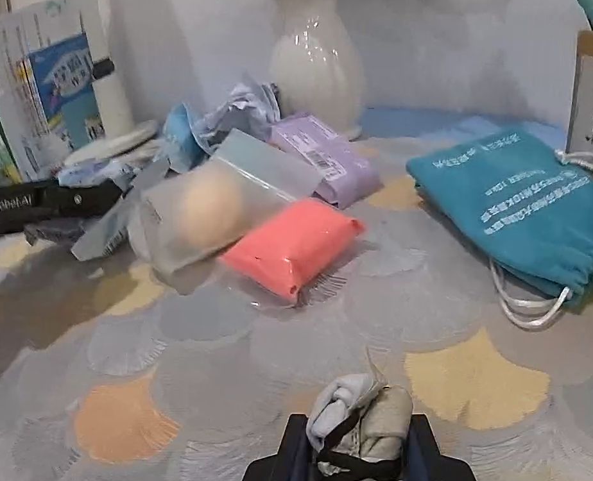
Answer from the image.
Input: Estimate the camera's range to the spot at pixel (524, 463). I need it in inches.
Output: 3.9 inches
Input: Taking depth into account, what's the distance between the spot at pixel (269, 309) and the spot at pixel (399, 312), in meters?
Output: 0.060 meters
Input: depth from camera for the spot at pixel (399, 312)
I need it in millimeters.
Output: 169 millimeters
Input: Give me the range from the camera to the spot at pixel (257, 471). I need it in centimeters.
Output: 8.5 centimeters
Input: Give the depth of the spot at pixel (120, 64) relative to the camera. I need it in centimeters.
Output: 59.7 centimeters
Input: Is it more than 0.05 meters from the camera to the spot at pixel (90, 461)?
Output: yes
